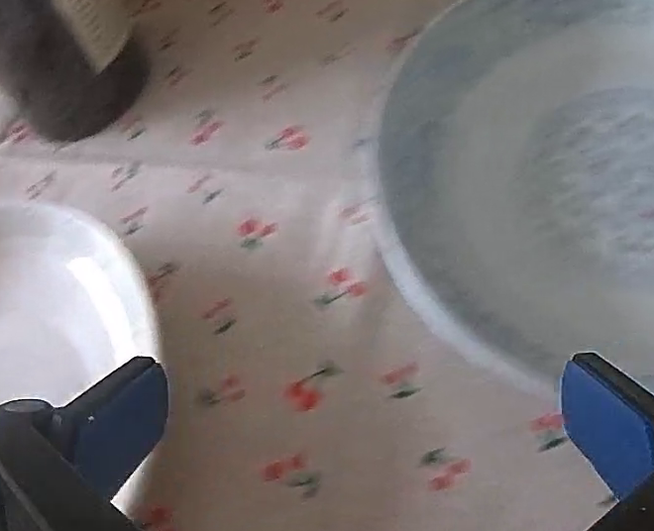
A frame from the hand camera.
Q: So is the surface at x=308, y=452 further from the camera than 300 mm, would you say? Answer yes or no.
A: No
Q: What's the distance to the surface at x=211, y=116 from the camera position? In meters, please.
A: Approximately 0.31 m
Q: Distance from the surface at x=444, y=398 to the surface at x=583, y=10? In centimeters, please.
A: Approximately 15 cm
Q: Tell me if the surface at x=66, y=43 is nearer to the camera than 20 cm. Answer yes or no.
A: No
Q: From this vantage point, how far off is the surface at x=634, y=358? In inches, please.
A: Approximately 8 in
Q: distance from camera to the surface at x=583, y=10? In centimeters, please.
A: Approximately 26 cm
